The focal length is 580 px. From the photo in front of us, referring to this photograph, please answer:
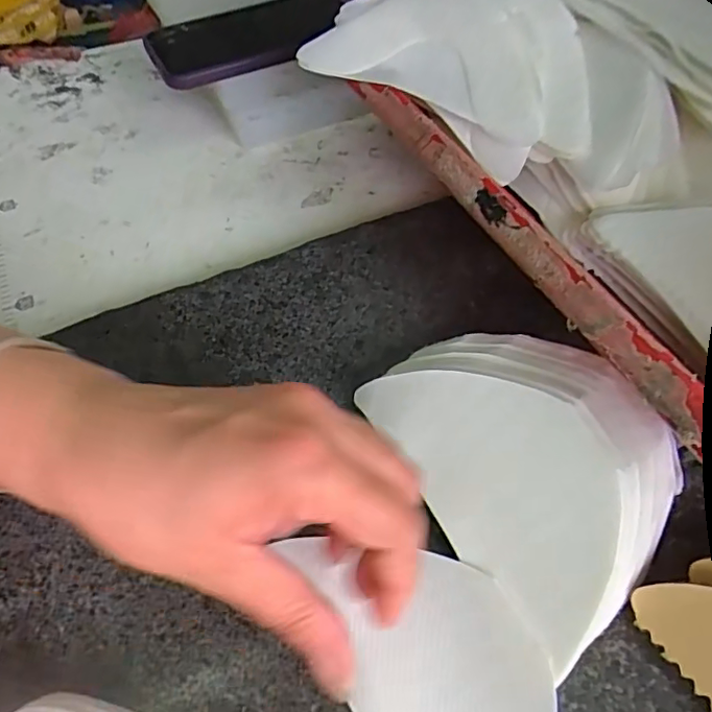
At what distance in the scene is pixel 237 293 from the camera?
1.133 feet

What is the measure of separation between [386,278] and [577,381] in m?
0.13

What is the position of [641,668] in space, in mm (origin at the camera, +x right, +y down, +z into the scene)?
(114, 125, 234)

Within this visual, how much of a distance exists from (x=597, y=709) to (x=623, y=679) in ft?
0.06

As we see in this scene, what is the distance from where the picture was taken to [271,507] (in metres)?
0.18

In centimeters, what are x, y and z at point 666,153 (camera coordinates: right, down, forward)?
(17.6, -11.4, 33.6)

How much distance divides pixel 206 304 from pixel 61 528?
142 millimetres

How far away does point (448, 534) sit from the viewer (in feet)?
0.83

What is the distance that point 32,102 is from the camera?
491mm

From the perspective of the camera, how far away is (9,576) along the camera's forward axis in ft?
0.82

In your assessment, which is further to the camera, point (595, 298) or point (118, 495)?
point (595, 298)

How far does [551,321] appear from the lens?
315 millimetres

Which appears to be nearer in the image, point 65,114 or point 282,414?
point 282,414

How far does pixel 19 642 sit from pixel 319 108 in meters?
0.41

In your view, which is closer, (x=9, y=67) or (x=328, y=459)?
(x=328, y=459)

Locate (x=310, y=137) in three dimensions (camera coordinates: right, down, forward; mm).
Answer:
(-36, -173, 463)

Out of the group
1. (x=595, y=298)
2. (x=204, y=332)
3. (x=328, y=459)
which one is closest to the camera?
(x=328, y=459)

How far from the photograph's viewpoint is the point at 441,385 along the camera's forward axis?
0.908 feet

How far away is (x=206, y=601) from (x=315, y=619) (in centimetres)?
7.3

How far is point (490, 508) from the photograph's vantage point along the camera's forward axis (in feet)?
0.83

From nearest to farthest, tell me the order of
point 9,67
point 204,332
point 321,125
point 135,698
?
point 135,698 → point 204,332 → point 321,125 → point 9,67

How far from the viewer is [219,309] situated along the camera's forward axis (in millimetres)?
339

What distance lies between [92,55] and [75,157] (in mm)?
148
